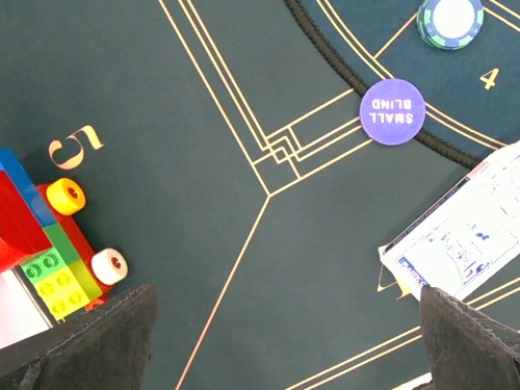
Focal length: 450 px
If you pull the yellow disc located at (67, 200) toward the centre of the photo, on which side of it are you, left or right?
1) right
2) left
1
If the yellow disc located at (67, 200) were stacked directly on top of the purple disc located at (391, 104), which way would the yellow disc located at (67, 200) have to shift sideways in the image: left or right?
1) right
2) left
1
